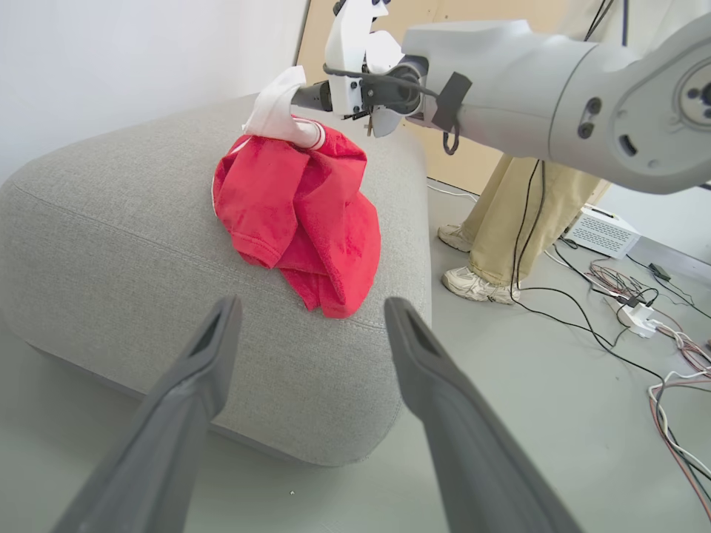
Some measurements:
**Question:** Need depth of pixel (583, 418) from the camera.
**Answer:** around 89.8 cm

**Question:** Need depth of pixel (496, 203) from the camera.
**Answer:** around 113.8 cm

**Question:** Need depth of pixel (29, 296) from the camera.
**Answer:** around 40.5 cm

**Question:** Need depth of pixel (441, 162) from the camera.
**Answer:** around 213.5 cm

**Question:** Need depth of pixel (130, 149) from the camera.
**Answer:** around 46.7 cm

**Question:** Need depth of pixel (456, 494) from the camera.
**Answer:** around 6.9 cm

